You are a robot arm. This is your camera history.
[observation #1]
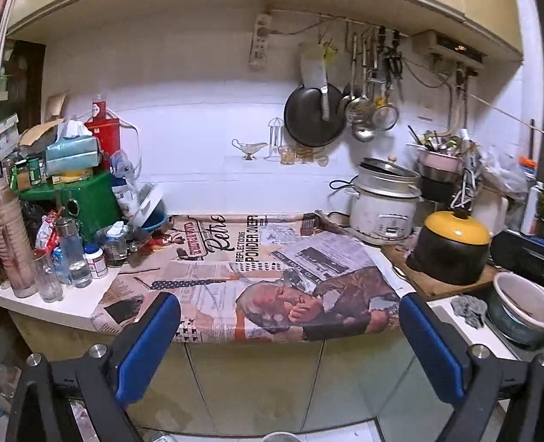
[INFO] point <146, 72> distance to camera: 77.8 centimetres
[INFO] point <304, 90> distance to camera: 79.9 centimetres
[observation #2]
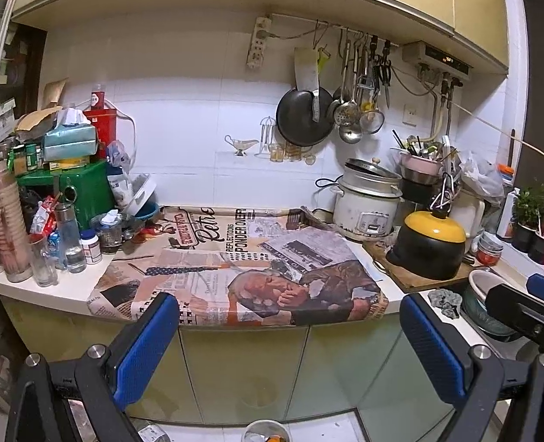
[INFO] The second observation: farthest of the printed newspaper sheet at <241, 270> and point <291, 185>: Point <291, 185>
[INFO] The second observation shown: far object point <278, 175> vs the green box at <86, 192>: Point <278, 175>
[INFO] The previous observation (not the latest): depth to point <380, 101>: 82.6 centimetres
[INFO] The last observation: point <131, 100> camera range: 83.0 centimetres
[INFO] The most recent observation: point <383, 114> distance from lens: 91.6 centimetres
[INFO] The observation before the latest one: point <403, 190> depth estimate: 77.2 centimetres
